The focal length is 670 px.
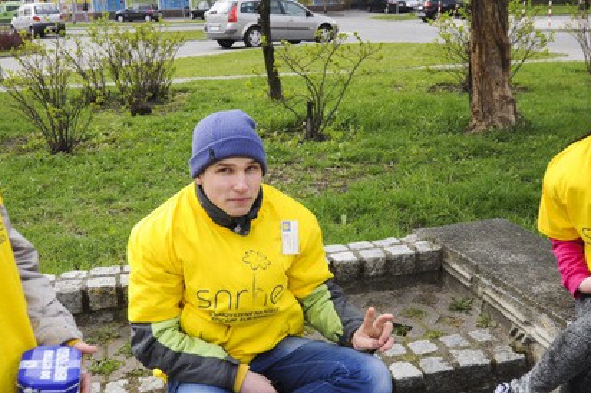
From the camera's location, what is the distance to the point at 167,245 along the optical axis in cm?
239

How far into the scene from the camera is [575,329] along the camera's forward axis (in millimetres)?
2564

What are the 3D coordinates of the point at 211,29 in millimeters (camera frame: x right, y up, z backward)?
(-2475, 4882, -20214)

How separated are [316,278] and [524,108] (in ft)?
22.9

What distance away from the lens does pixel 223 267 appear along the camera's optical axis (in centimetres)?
242

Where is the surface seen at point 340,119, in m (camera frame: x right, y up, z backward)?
(0.54, 0.92, -8.26)

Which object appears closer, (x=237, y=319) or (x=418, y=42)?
(x=237, y=319)

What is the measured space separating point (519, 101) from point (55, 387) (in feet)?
29.4

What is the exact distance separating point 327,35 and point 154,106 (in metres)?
3.22

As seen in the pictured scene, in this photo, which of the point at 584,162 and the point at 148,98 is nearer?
the point at 584,162

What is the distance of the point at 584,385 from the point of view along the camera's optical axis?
2681mm

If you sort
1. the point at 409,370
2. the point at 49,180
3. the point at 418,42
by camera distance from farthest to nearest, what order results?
1. the point at 418,42
2. the point at 49,180
3. the point at 409,370

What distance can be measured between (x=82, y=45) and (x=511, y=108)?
5.78 meters

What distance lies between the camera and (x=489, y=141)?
7.10 metres

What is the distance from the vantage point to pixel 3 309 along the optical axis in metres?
1.47

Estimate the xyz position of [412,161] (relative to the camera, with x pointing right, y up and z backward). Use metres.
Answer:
(1.12, 0.33, -6.52)

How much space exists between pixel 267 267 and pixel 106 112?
25.9 feet

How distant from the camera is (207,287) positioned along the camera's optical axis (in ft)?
7.91

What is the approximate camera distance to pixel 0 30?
2305 centimetres

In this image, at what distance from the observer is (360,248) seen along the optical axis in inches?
165

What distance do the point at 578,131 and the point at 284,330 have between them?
587 cm

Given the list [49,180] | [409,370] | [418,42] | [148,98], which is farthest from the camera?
[418,42]

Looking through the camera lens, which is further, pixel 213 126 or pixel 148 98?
pixel 148 98
